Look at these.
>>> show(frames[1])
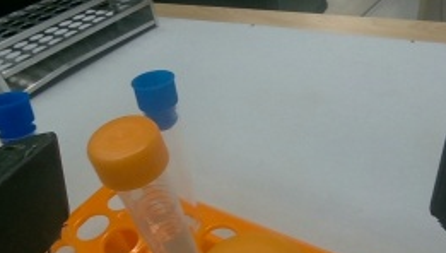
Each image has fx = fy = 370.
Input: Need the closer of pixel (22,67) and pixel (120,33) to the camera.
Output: Pixel (22,67)
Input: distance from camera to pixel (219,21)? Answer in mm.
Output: About 587 mm
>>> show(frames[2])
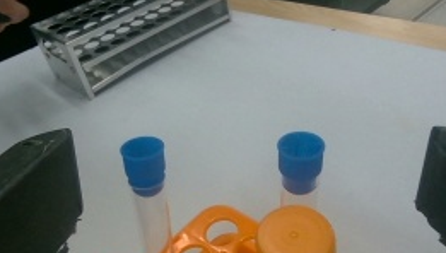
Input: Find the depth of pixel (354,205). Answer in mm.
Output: About 258 mm
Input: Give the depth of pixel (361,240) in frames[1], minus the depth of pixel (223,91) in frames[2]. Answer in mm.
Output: -197 mm
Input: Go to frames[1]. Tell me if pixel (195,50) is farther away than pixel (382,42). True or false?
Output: True
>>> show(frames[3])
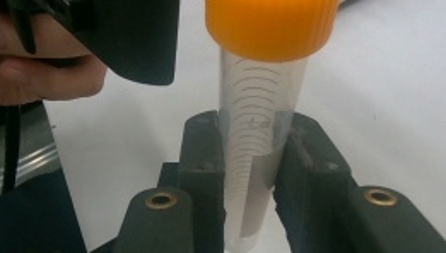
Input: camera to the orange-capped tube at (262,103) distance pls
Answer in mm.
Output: About 72 mm
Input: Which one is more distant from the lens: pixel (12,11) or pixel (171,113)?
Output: Pixel (171,113)
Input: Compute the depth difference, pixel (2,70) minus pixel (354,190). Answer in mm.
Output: About 89 mm
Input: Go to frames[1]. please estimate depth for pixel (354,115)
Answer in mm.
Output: About 309 mm
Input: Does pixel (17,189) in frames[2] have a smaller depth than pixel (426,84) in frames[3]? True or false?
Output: True
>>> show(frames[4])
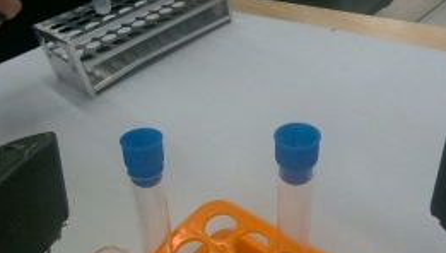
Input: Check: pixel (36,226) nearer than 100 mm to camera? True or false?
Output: True
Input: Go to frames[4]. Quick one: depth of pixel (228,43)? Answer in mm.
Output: About 505 mm
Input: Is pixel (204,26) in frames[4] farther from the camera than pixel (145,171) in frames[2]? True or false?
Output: True
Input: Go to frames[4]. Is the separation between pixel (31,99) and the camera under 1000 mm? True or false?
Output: True
